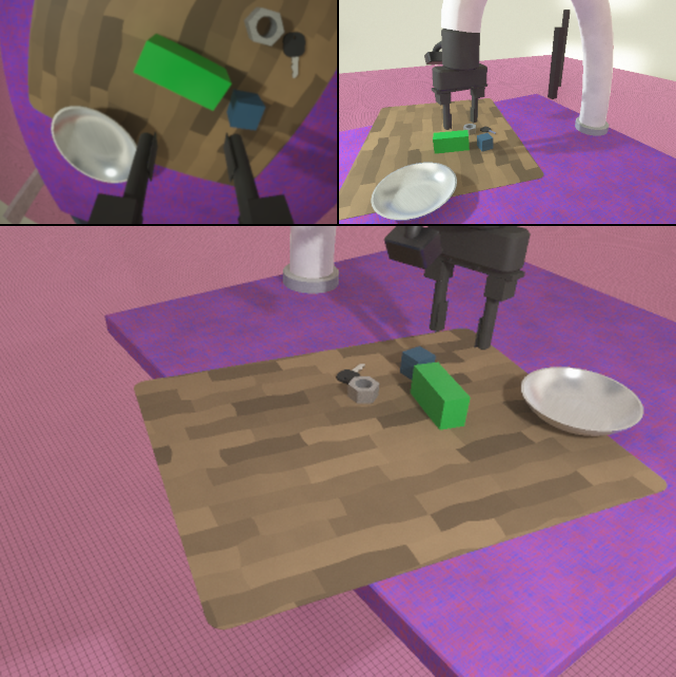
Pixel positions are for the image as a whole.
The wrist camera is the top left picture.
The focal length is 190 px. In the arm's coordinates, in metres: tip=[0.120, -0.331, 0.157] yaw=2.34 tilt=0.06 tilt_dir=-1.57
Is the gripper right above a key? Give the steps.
Key: at (294, 49)
Spot straight below the gripper: (193, 95)
Offset right in the image ≈ 0.104 m
Offset up in the image ≈ 0.060 m
Image right, in the arm's axes = (cos(yaw), sin(yaw)) = (cos(2.34), sin(2.34)) = (-0.696, 0.718)
Image up, in the arm's axes = (-sin(yaw), cos(yaw)) = (-0.718, -0.696)
Move = offset right * image right + offset up * image up = 0.104 * (-0.696, 0.718) + 0.060 * (-0.718, -0.696) = (-0.115, 0.033) m
Goal = tip + move = (0.120, -0.331) + (-0.115, 0.033) = (0.005, -0.298) m
Length of the move = sqrt((-0.115)^2 + 0.033^2) = 0.120 m
Lined up (within 0.02 m)? 0.120 >= 0.02, so no
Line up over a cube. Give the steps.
Cube: at (244, 109)
Spot straight below the gripper: (193, 95)
Offset right in the image ≈ 0.052 m
Offset up in the image ≈ 0.002 m
Image right, in the arm's axes = (cos(yaw), sin(yaw)) = (cos(2.34), sin(2.34)) = (-0.696, 0.718)
Image up, in the arm's axes = (-sin(yaw), cos(yaw)) = (-0.718, -0.696)
Move = offset right * image right + offset up * image up = 0.052 * (-0.696, 0.718) + 0.002 * (-0.718, -0.696) = (-0.038, 0.036) m
Goal = tip + move = (0.120, -0.331) + (-0.038, 0.036) = (0.082, -0.295) m
Length of the move = sqrt((-0.038)^2 + 0.036^2) = 0.052 m
Lined up before moving (within 0.02 m)? 0.052 >= 0.02, so no
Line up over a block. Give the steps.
Block: at (182, 71)
Spot straight below the gripper: (193, 95)
Offset right in the image ≈ -0.010 m
Offset up in the image ≈ 0.042 m
Image right, in the arm's axes = (cos(yaw), sin(yaw)) = (cos(2.34), sin(2.34)) = (-0.696, 0.718)
Image up, in the arm's axes = (-sin(yaw), cos(yaw)) = (-0.718, -0.696)
Move = offset right * image right + offset up * image up = -0.010 * (-0.696, 0.718) + 0.042 * (-0.718, -0.696) = (-0.023, -0.036) m
Goal = tip + move = (0.120, -0.331) + (-0.023, -0.036) = (0.097, -0.367) m
Length of the move = sqrt((-0.023)^2 + (-0.036)^2) = 0.043 m
Lined up before moving (within 0.02 m)? 0.043 >= 0.02, so no
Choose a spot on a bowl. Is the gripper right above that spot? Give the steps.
Bowl: at (94, 143)
Spot straight below the gripper: (193, 95)
Offset right in the image ≈ -0.138 m
Offset up in the image ≈ -0.082 m
Image right, in the arm's axes = (cos(yaw), sin(yaw)) = (cos(2.34), sin(2.34)) = (-0.696, 0.718)
Image up, in the arm's axes = (-sin(yaw), cos(yaw)) = (-0.718, -0.696)
Move = offset right * image right + offset up * image up = -0.138 * (-0.696, 0.718) + (-0.082) * (-0.718, -0.696) = (0.155, -0.042) m
Goal = tip + move = (0.120, -0.331) + (0.155, -0.042) = (0.275, -0.373) m
Length of the move = sqrt(0.155^2 + (-0.042)^2) = 0.161 m
Lined up (within 0.02 m)? 0.161 >= 0.02, so no
